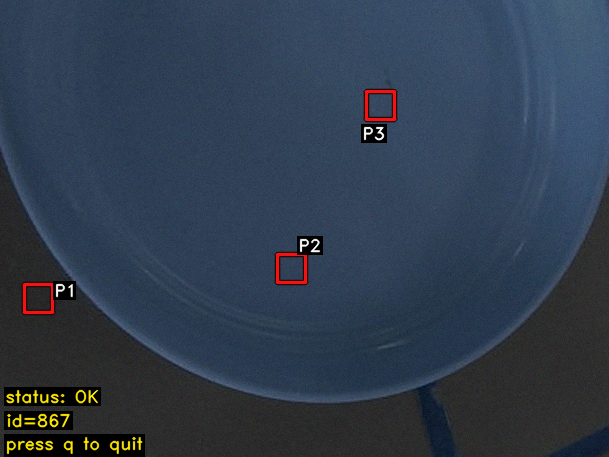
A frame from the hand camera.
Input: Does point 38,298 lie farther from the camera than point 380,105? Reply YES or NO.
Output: NO
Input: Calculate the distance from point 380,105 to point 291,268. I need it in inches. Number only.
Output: 2.5
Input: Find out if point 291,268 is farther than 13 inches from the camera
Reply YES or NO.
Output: NO
